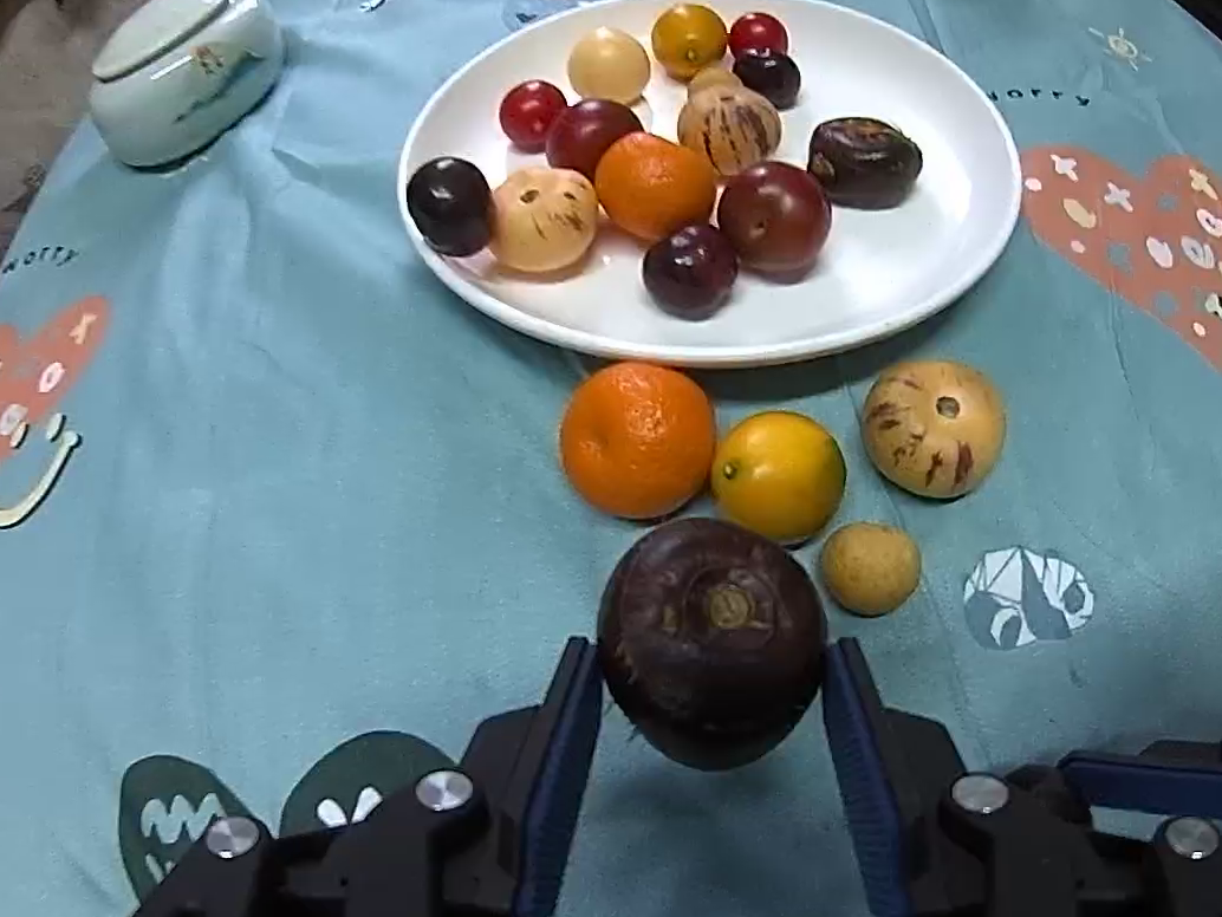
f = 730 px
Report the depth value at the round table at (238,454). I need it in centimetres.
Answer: Approximately 23 centimetres.
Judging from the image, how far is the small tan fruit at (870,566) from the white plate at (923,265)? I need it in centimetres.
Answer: About 13 centimetres, straight-line.
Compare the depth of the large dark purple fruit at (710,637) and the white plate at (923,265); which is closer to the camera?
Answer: I'd say the large dark purple fruit.
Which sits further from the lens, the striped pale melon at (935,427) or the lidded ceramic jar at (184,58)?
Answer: I'd go with the lidded ceramic jar.
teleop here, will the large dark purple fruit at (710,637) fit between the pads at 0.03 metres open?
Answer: no
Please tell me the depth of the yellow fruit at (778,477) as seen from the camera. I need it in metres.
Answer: It's roughly 0.19 metres from the lens.
